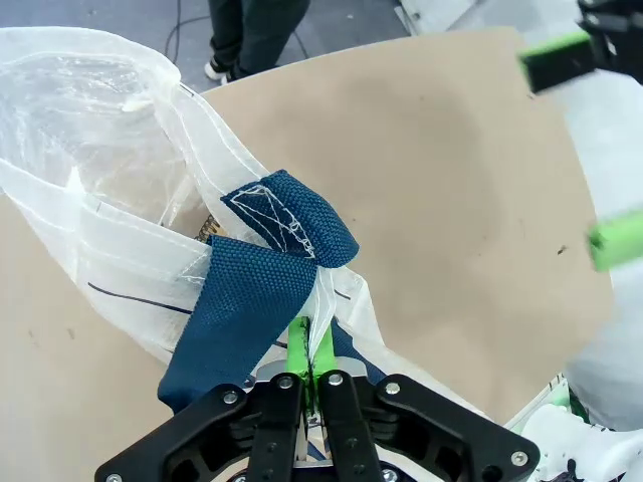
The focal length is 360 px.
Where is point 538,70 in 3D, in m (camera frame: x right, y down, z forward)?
(0.098, -0.079, 0.129)

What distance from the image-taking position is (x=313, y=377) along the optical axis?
116mm

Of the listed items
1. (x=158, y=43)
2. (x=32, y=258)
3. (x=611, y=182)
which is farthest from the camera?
(x=158, y=43)

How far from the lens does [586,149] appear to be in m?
0.899

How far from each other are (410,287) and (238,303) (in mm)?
352

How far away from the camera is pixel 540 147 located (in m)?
0.518

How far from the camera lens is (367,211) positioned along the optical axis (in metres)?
0.431

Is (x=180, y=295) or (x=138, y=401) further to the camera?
(x=138, y=401)

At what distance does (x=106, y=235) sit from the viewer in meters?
0.097

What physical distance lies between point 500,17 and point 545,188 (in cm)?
93.3

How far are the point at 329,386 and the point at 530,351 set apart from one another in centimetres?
52.2

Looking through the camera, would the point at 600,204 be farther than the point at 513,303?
Yes

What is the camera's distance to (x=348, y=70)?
438 mm

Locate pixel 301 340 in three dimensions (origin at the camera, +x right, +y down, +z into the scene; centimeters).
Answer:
(-0.7, 3.6, 13.2)

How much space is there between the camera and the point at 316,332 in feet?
0.434

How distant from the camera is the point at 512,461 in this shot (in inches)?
2.70

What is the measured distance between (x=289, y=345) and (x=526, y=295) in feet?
1.600

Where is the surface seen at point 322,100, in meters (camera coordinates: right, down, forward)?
(0.001, -0.179, 0.426)

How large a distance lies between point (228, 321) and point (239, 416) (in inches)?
1.39

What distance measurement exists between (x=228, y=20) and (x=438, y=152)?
88.0 centimetres

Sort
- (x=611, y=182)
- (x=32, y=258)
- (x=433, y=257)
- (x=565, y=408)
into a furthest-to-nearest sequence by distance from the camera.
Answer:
(x=611, y=182), (x=565, y=408), (x=433, y=257), (x=32, y=258)

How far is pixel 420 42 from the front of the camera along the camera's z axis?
1.547 ft

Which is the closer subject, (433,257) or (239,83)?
(239,83)
